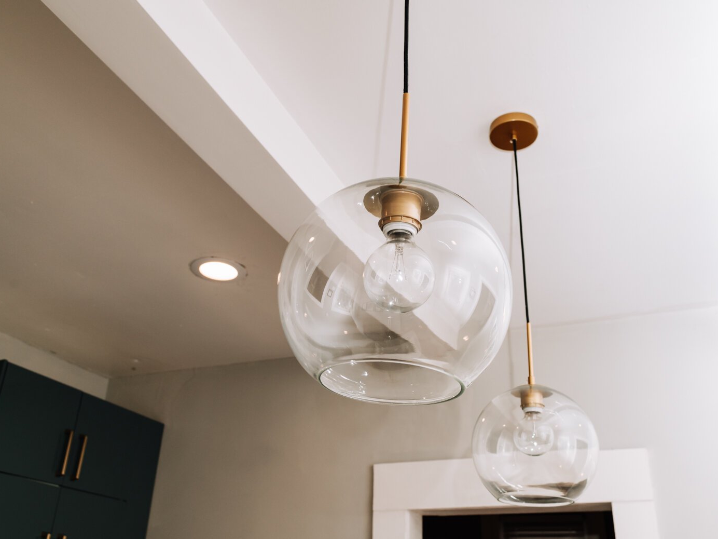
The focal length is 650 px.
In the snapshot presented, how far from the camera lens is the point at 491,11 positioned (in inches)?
44.7

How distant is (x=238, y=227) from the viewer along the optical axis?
74.0 inches

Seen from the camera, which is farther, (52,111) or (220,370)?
(220,370)

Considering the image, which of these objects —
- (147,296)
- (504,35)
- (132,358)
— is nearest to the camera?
(504,35)

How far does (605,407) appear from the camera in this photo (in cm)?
209

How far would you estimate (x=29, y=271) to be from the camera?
213 centimetres

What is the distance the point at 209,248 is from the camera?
1986 millimetres

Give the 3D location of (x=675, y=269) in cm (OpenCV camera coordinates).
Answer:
(93, 0, 189)

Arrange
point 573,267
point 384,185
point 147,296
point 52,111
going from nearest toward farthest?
1. point 384,185
2. point 52,111
3. point 573,267
4. point 147,296

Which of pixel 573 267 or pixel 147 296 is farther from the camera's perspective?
pixel 147 296

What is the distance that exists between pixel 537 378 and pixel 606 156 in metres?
0.98

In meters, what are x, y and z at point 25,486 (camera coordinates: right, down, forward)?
(-1.11, 0.72, 2.21)

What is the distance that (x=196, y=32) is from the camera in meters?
1.12

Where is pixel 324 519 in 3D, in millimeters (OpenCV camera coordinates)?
(-124, 901, 2366)

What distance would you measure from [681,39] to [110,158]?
4.18ft

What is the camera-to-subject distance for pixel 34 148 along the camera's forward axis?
5.17 ft

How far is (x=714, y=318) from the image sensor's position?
6.77 ft

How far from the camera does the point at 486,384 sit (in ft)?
7.54

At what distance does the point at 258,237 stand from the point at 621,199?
1002 millimetres

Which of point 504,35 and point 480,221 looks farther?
point 504,35

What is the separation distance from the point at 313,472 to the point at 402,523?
430mm

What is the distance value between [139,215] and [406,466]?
122 cm

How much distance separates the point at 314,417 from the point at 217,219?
41.0 inches
